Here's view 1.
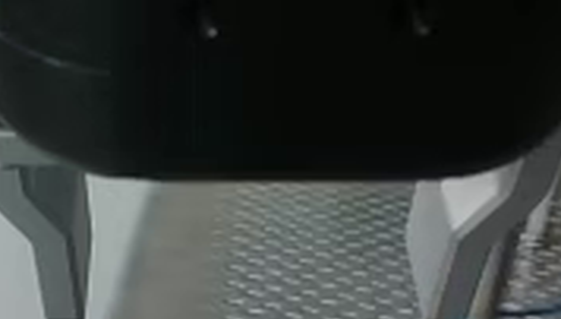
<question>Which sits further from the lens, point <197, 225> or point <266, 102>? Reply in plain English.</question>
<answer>Point <197, 225>.</answer>
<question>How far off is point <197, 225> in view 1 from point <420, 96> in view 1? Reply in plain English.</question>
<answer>Straight line: 50.8 cm.</answer>
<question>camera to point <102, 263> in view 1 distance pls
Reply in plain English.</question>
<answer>The camera is 131.5 cm from point <102, 263> in view 1.</answer>
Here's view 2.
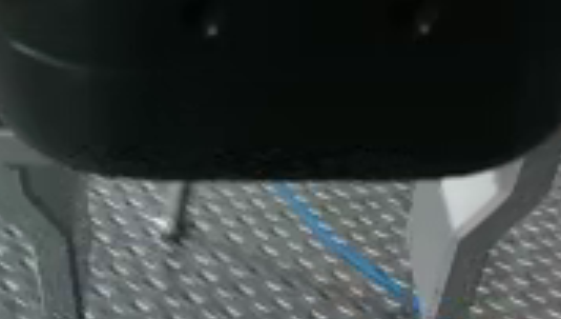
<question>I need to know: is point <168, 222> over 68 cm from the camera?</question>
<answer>No.</answer>
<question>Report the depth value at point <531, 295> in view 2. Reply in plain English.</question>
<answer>The camera is 52.8 cm from point <531, 295> in view 2.</answer>
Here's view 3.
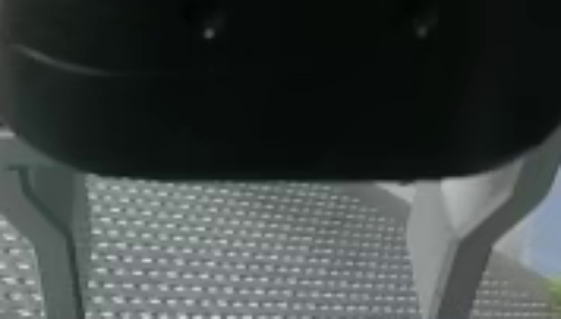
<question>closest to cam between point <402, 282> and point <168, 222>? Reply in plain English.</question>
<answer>Point <168, 222> is the nearer one.</answer>
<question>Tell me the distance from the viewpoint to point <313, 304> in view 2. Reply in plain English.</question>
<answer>It's roughly 48.0 cm from the lens.</answer>
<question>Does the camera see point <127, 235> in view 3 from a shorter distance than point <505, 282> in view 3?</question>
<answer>Yes.</answer>
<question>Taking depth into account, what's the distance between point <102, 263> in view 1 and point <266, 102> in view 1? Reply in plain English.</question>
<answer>Just about 126.1 cm.</answer>
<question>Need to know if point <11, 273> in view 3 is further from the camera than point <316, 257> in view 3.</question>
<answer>No.</answer>
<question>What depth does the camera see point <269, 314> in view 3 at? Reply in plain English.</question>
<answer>The camera is 66.2 cm from point <269, 314> in view 3.</answer>
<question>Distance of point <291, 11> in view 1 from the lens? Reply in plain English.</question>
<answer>Depth: 8.1 cm.</answer>
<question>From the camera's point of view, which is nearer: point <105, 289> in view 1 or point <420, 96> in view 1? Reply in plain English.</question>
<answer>Point <420, 96> in view 1, I think.</answer>
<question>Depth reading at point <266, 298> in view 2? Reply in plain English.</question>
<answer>It's about 47.7 cm away.</answer>
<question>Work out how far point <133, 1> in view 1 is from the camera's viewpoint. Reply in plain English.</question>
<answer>7.9 cm or so.</answer>
